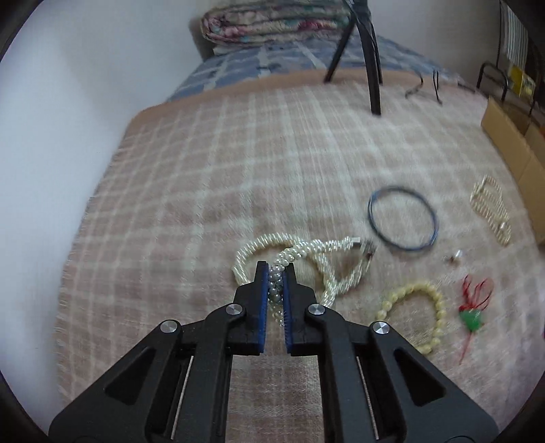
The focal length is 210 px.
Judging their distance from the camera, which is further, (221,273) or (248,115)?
(248,115)

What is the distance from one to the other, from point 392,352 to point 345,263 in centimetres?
9.7

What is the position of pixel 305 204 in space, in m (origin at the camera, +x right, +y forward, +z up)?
(0.028, 0.181, 0.009)

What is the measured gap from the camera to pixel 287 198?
7.40 inches

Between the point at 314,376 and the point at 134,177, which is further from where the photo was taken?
the point at 134,177

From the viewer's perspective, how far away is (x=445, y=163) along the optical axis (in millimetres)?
181

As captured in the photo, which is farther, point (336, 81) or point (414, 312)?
point (336, 81)

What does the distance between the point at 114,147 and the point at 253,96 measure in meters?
0.310

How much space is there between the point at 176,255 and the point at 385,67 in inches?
25.55

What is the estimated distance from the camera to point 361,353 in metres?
0.064

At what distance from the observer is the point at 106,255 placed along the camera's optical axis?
0.182 metres

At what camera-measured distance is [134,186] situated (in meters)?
0.244

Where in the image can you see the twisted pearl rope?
(307, 252)

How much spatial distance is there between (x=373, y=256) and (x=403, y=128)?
193mm

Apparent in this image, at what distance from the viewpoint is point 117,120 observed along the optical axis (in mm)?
334

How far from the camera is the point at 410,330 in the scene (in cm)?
10.8

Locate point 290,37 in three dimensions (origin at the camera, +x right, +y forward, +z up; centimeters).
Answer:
(8.1, 71.9, 82.7)

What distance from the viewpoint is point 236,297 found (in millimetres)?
93
